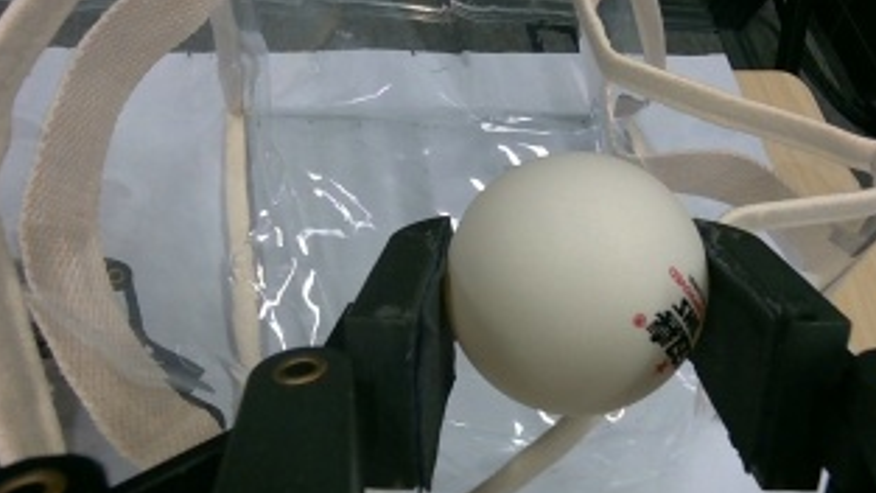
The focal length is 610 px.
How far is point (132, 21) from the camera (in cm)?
17.1
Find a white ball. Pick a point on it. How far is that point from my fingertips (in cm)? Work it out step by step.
Where the fingertips would meet: pixel (567, 267), depth ≈ 11.2 cm
White ball: pixel (575, 270), depth ≈ 7.9 cm
Ahead = object depth − fingertip depth = 7.9 − 11.2 = -3.3 cm
Right of the fingertips ≈ -0.2 cm
Down from the fingertips ≈ -0.2 cm
Distance = √(ahead² + right² + down²) = √((-3.3)² + (-0.2)² + (-0.2)²) = 3.3 cm
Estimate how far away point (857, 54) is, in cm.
140.4
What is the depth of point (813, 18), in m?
1.415
